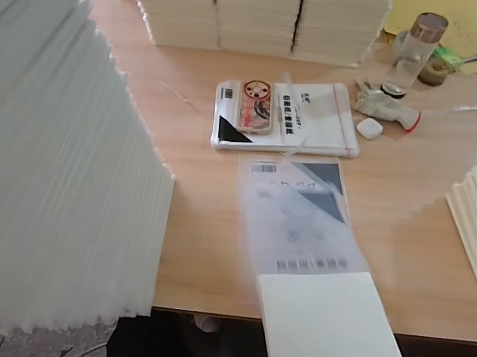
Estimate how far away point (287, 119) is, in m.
0.719
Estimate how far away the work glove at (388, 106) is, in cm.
75.2
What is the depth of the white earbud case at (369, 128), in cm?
72.0
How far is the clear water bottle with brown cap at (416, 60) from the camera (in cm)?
72.6
